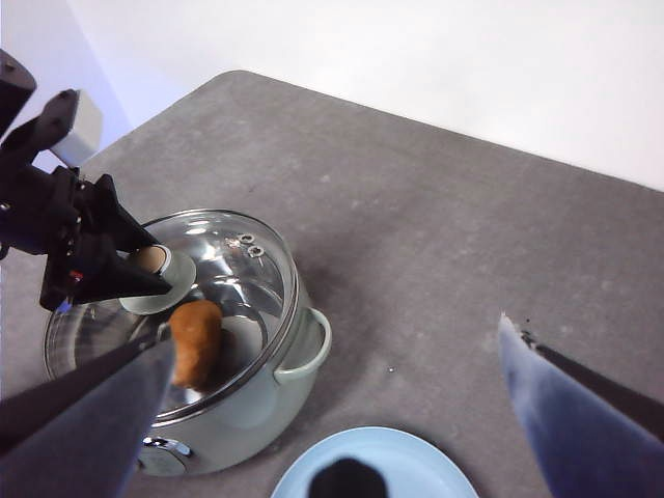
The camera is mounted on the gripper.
1. how far should the hand go to the side and up or down to be in front of the plate at pixel (416, 469)
In millimeters, please. A rough figure will do. Write numbers in words.
right seventy-two millimetres, down two hundred eighty-two millimetres
2. In the direction the gripper is pointing, how far off is the plate at pixel (416, 469), in millimeters? A rough figure will do. Write numbers in words.
two hundred twenty-one millimetres
3. Forward distance along the gripper's axis, fingertips to the lid at pixel (245, 267), in millimeters? A rough figure will do. Write numbers in words.
three hundred fifty-nine millimetres
4. sideways offset the lid at pixel (245, 267) vs gripper
In millimeters, please. A rough figure will do. Write numbers in words.
left one hundred four millimetres
